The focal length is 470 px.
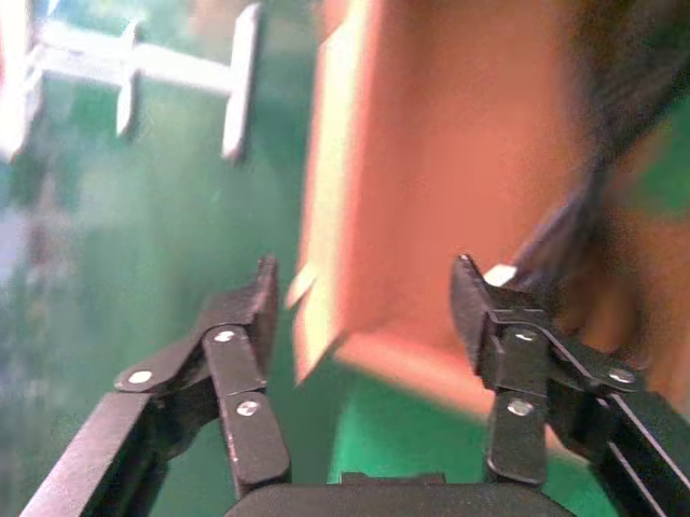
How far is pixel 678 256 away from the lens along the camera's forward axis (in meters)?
0.224

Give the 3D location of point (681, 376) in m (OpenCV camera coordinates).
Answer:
(0.162, 0.057, 0.226)

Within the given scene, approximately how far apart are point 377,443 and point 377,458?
12 mm

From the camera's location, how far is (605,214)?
232mm

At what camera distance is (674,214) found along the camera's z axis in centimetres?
22.3

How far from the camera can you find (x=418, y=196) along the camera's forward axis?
31.4 cm

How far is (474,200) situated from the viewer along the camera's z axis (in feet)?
0.956

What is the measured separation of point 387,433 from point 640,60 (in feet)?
0.928

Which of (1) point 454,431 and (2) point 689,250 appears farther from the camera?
(1) point 454,431

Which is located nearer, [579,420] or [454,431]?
[579,420]

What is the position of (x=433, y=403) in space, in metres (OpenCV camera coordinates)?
(0.062, 0.101, 0.325)

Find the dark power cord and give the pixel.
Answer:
(634, 97)

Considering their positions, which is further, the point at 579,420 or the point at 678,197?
the point at 678,197

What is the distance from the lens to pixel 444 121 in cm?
29.8

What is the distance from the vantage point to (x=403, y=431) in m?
0.345

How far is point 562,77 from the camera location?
0.836 feet

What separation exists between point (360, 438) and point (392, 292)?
134mm

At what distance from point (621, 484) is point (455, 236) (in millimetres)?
216
